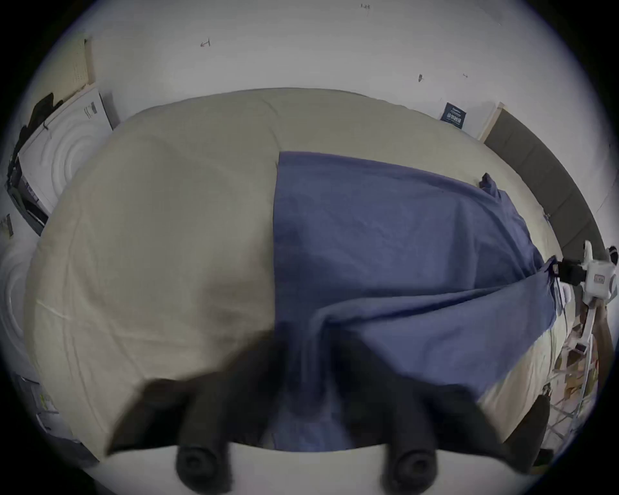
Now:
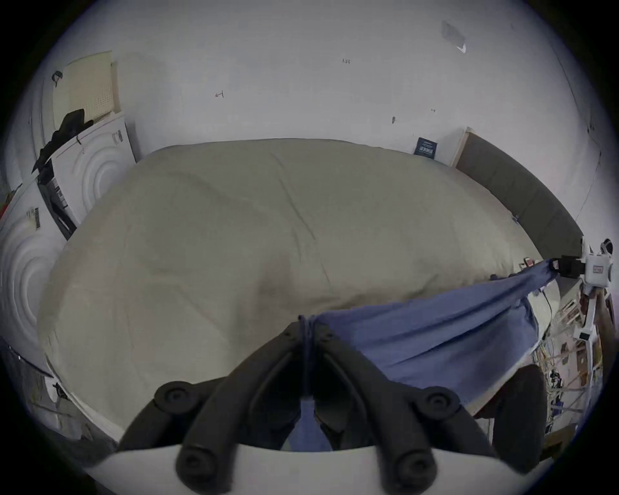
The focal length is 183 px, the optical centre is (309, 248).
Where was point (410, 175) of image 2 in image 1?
[445, 143]
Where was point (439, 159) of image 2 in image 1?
[467, 130]
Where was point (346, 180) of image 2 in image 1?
[370, 136]
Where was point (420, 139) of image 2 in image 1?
[448, 105]
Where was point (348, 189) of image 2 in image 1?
[375, 148]
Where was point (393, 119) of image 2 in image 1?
[420, 77]
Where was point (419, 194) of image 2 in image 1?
[462, 169]
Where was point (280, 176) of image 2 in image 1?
[272, 126]
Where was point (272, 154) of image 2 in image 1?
[266, 102]
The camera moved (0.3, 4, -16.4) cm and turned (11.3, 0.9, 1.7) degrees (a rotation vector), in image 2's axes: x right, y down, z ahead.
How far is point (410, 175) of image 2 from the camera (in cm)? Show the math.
In image 1: (445, 143)
Lens distortion: too large to triangulate
Depth ≈ 64.4 cm
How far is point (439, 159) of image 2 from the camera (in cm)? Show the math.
In image 1: (467, 130)
Lens distortion: too large to triangulate
Depth ≈ 101.0 cm
